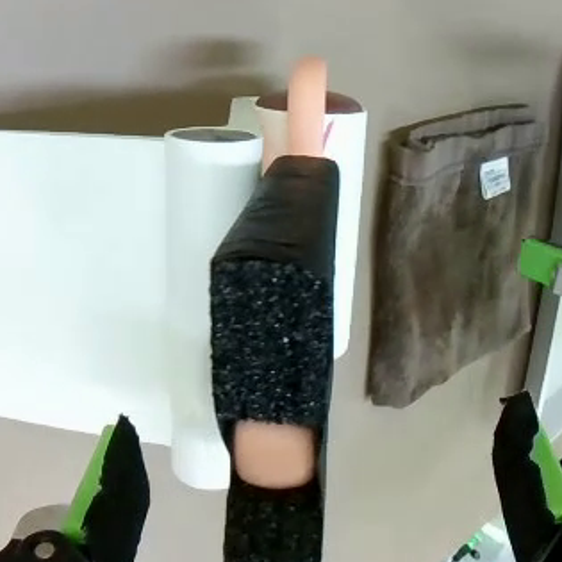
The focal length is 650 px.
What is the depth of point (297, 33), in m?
0.280
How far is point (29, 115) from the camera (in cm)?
21.3
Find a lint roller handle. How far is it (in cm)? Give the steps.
Location: (273, 338)
Edges: (210, 325), (332, 330)
Apparent size = √((332 − 210)² + (330 − 325)²) = 122 px
Actual size ≈ 2.0 cm
Distance from the camera = focal length × actual size ÷ apparent size = 650 × 2.0 ÷ 122 = 10.7 cm
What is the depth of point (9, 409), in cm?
21.1
